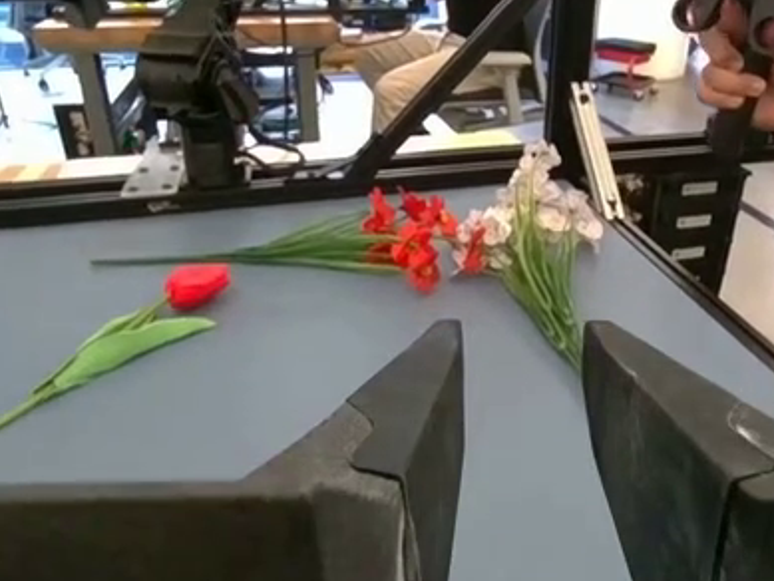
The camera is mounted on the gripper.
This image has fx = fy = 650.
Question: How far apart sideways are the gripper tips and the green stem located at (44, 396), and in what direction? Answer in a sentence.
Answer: My estimate is 10.1 inches to the left.

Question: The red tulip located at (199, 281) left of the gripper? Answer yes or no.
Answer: yes

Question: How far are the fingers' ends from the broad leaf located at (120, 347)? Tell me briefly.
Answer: Around 14.8 inches to the broad leaf located at (120, 347).

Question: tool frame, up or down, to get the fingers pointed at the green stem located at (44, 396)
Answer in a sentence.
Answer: In the tool frame, pointing straight at the green stem located at (44, 396) requires the gripper to move down.

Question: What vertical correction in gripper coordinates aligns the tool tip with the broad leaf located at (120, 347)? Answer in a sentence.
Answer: The gripper's vertical error to the broad leaf located at (120, 347), expressed in its own frame, is 5.7 inches down.

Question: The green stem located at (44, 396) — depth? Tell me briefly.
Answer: Estimated at 14.6 inches.

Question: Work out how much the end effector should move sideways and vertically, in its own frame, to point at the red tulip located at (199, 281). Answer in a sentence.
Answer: Aligning the claw with the red tulip located at (199, 281) in the gripper's frame takes 7.8 inches to the left and 5.0 inches down.

